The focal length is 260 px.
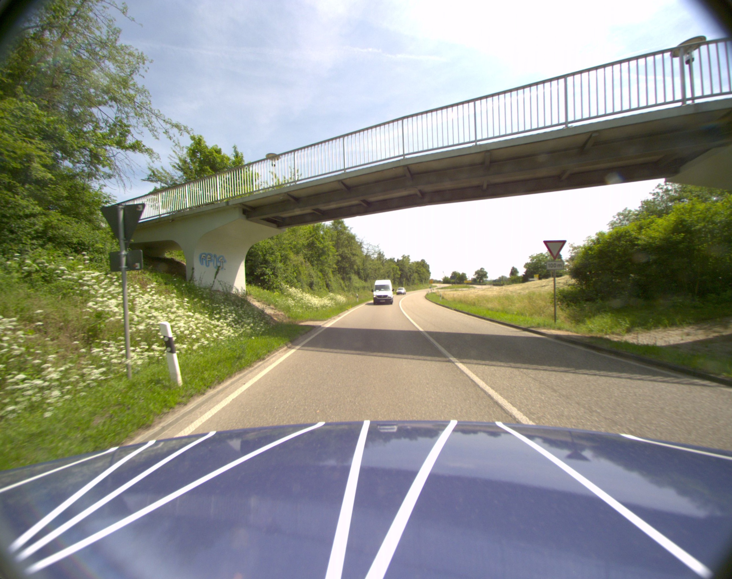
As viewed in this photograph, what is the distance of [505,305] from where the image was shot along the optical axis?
15.9 metres

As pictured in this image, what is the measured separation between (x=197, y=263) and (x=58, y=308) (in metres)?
7.19

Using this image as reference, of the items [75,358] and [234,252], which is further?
[234,252]

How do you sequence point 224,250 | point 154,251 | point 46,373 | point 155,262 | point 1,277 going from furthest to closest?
point 154,251 → point 155,262 → point 224,250 → point 1,277 → point 46,373

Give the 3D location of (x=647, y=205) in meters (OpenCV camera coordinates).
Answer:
(33.81, -10.44, 31.05)

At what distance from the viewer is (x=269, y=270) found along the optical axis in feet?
56.3

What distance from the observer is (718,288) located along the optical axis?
29.5ft

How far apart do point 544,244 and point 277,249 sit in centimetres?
1507

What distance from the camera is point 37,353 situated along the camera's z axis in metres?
4.44

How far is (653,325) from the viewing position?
27.7ft

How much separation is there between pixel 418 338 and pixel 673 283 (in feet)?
31.5

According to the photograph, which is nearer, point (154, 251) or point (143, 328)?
point (143, 328)

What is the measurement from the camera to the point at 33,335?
4669 millimetres

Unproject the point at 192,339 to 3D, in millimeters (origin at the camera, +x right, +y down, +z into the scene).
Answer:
(-4714, 1276, 6929)

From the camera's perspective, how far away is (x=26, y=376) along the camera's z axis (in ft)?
12.9

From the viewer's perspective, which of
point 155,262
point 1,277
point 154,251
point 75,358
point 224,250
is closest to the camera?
point 75,358

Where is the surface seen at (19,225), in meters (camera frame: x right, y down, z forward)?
(-9.08, -1.75, 6.70)

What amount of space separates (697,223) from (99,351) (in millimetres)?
17101

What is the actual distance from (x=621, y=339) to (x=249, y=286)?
60.5ft

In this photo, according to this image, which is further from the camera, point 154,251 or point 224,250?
point 154,251

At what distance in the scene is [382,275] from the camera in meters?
73.9

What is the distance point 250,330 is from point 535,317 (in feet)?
42.1

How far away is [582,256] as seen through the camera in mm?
12570
